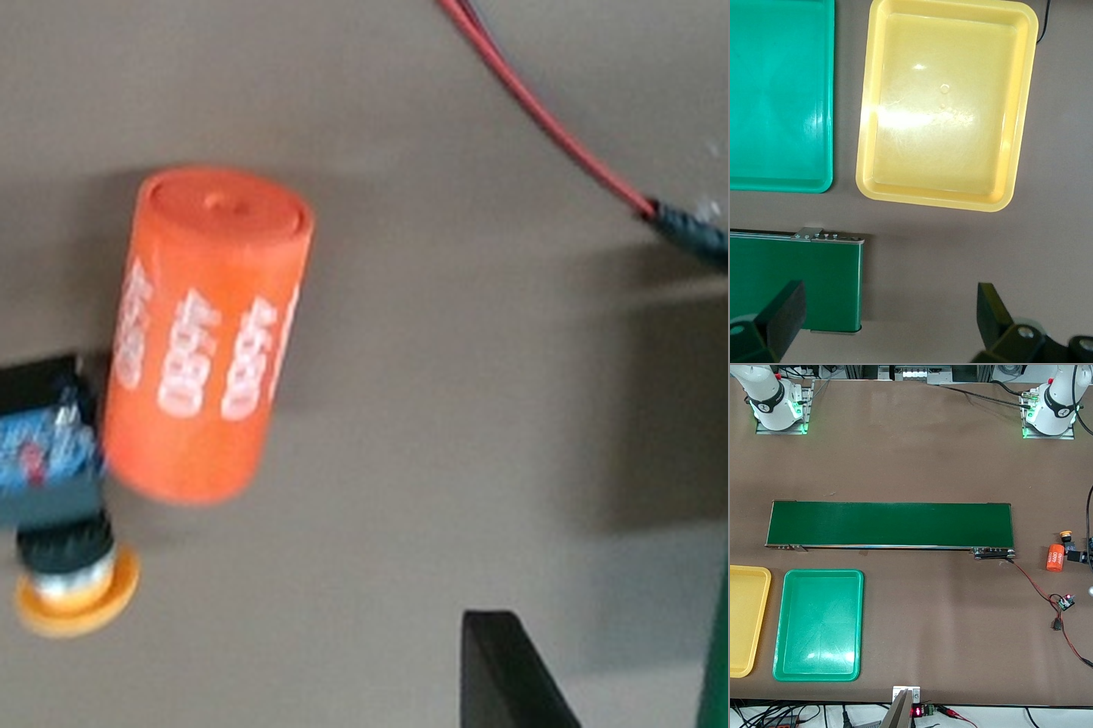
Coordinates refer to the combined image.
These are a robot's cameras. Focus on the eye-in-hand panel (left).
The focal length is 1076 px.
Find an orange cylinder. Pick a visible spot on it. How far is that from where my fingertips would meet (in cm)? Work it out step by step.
Where the fingertips would meet: at (152, 639), depth ≈ 16.4 cm
Orange cylinder: at (206, 336), depth ≈ 26.8 cm
Ahead = object depth - fingertip depth = 26.8 - 16.4 = 10.4 cm
Right of the fingertips ≈ 0.7 cm
Down from the fingertips ≈ -3.7 cm
Straight-line distance = √(ahead² + right² + down²) = √(10.4² + 0.7² + (-3.7)²) = 11.1 cm
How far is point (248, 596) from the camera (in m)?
0.37
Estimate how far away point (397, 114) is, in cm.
29.4
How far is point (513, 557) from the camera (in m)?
0.38
